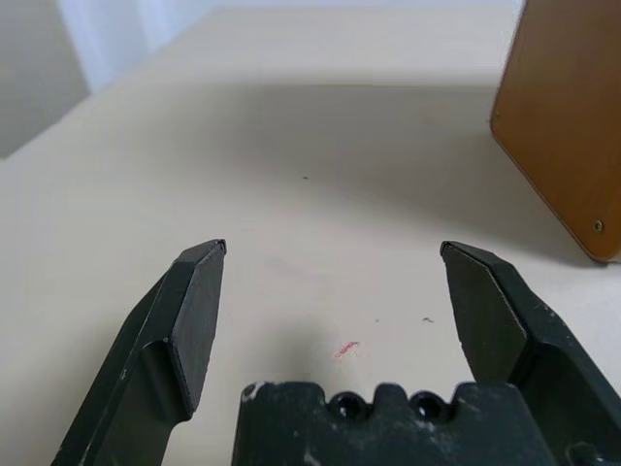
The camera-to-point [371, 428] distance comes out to 5.8 cm.
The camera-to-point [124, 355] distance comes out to 6.5 cm.
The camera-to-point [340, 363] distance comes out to 14.2 cm.
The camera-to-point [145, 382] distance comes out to 6.6 cm.
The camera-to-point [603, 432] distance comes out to 6.0 cm.
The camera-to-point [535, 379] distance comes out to 7.0 cm.
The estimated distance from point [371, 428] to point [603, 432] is 3.8 cm.
